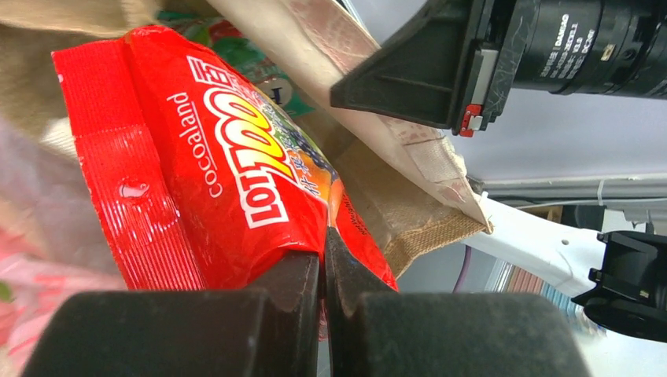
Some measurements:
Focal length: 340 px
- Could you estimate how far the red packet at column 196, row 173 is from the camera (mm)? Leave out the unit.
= 110
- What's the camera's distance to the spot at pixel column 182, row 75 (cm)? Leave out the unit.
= 12.3
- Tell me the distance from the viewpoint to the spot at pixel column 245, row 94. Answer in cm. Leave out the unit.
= 13.2
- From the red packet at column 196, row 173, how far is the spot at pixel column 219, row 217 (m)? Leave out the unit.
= 0.018
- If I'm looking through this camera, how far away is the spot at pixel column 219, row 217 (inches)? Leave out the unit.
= 4.1
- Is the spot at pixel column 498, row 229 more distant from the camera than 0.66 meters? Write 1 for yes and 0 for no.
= 0
